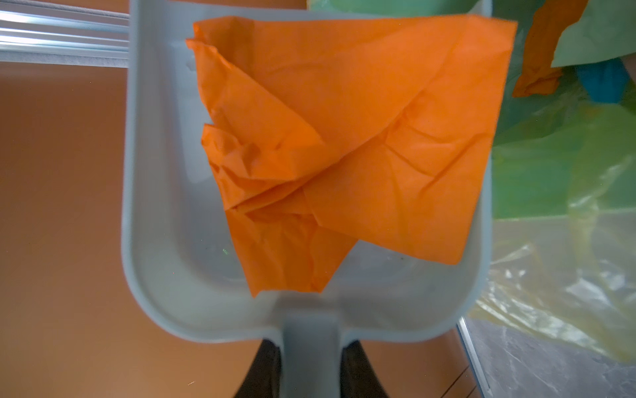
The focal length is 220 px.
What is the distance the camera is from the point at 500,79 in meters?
0.07

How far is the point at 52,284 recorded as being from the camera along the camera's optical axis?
241mm

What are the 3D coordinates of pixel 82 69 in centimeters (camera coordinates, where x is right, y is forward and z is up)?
(-29.4, 28.7, 15.2)

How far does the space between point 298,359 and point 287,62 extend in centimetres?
9.3

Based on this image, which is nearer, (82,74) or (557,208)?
(557,208)

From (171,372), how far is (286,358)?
298 millimetres

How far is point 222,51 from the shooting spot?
7.8cm

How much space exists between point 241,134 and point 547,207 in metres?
0.12

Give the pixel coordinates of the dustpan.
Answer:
(165, 207)

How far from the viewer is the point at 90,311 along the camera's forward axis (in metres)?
0.25

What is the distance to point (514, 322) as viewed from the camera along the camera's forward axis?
3.77 inches

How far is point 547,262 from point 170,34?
0.16 metres

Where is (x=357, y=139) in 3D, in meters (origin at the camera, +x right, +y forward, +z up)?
(0.016, 0.077, 0.018)

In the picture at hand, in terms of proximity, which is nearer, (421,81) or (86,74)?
(421,81)

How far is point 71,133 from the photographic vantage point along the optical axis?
272mm

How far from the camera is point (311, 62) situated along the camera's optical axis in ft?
0.26

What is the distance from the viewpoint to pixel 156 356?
0.27 meters
